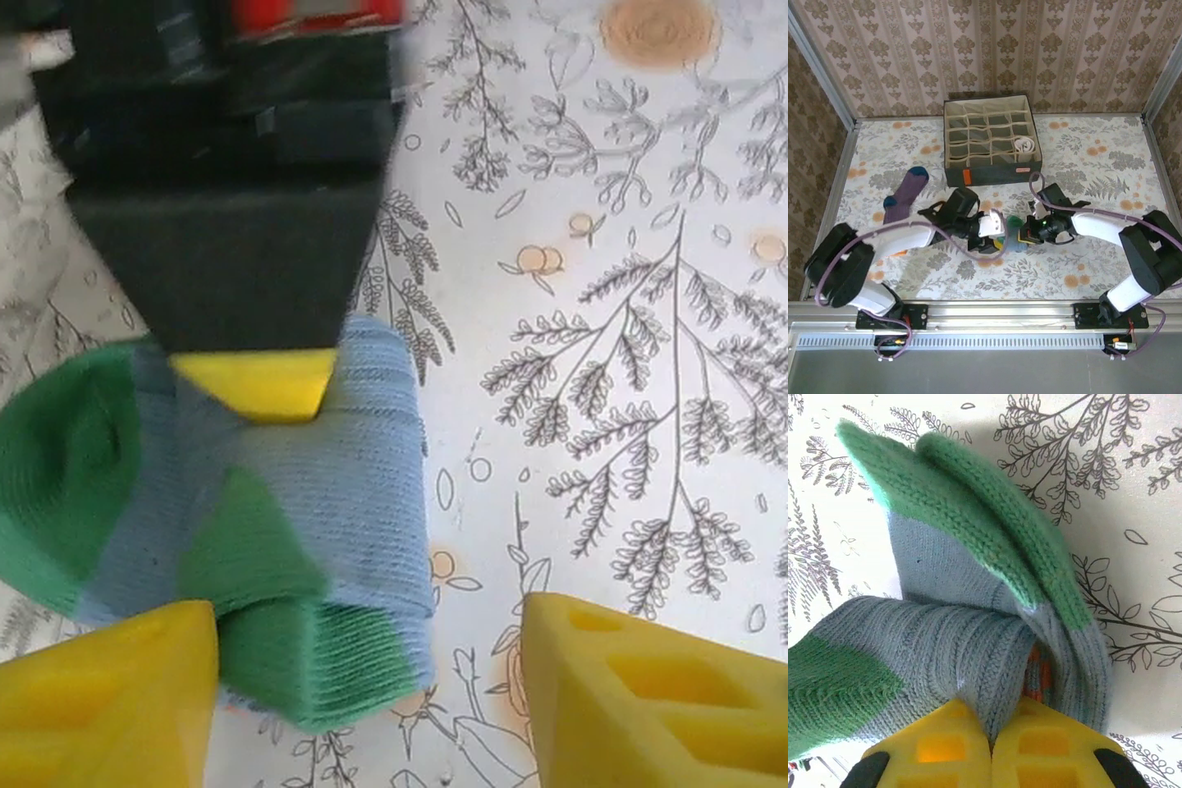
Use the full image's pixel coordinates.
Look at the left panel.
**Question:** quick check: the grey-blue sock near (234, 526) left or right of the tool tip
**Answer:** Left.

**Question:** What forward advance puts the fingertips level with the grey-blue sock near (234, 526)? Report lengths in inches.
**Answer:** Roughly 1.4 in.

